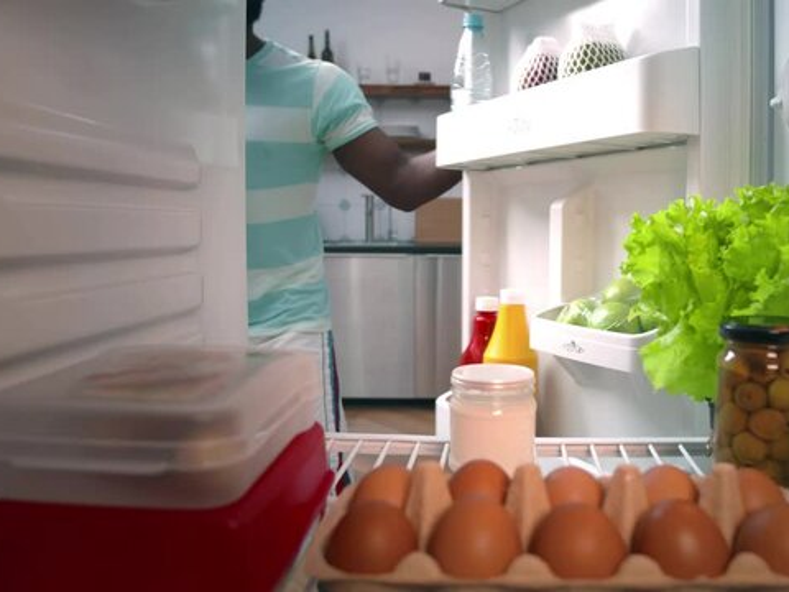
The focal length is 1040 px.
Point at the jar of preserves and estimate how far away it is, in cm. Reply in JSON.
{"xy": [763, 397], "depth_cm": 78.3}
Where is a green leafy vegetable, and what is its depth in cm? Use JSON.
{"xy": [737, 275], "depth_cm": 85.6}
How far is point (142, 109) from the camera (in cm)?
91.3
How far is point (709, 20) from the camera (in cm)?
107.3
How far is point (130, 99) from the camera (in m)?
0.893
